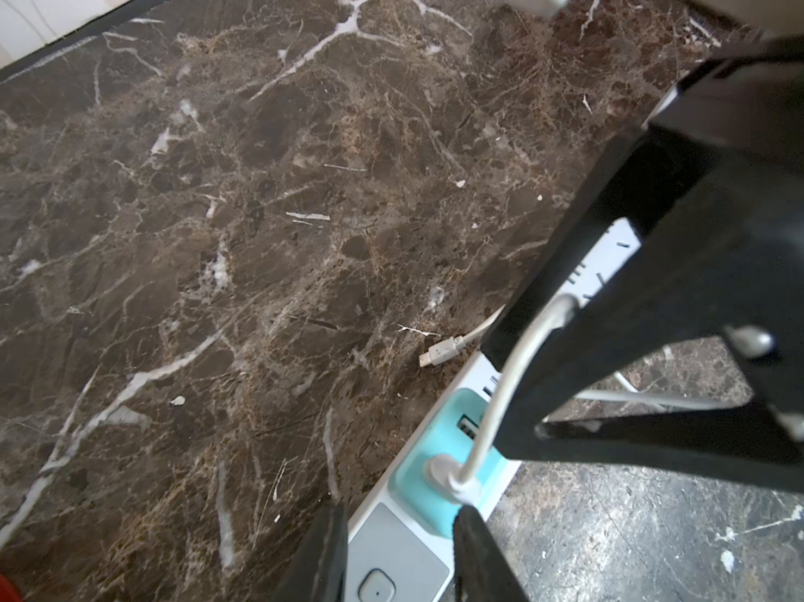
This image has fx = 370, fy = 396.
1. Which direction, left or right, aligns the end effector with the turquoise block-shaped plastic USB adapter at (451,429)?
right
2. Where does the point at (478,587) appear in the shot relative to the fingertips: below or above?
below
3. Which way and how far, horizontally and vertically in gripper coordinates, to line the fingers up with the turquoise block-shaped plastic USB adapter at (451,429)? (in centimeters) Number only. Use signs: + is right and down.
2.3, 2.3
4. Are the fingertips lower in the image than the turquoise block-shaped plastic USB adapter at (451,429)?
yes
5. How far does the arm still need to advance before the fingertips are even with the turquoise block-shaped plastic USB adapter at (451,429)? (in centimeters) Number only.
5.7
